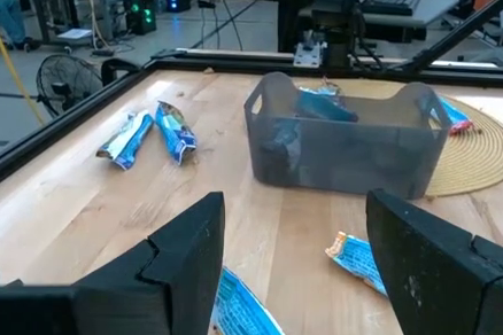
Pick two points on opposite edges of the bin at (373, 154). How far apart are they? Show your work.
Real size ≈ 18.2 cm
Opposite edges: (246, 129), (445, 142)
Size in the image = √((445 − 246)² + (142 − 129)²) = 199 px
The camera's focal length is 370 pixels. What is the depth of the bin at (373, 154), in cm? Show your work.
Distance from the camera = focal length × real size ÷ size in the image = 370 × 18.2 ÷ 199 = 33.8 cm
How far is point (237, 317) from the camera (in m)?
0.223
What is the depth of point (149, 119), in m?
0.519
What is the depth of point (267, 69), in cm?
74.7
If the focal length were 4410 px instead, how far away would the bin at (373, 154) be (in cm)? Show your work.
Distance from the camera = focal length × real size ÷ size in the image = 4410 × 18.2 ÷ 199 = 403.3 cm
